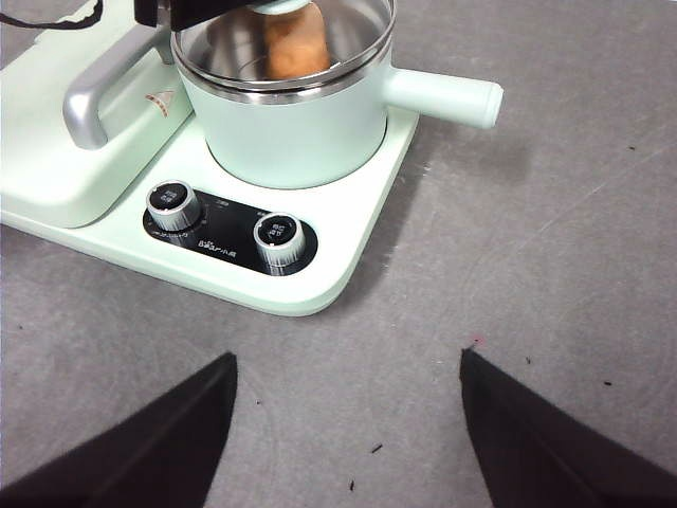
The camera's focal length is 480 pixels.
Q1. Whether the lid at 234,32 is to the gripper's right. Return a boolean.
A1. false

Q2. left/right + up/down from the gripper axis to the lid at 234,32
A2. left 8.8 cm, up 9.7 cm

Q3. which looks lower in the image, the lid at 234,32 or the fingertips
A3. the fingertips

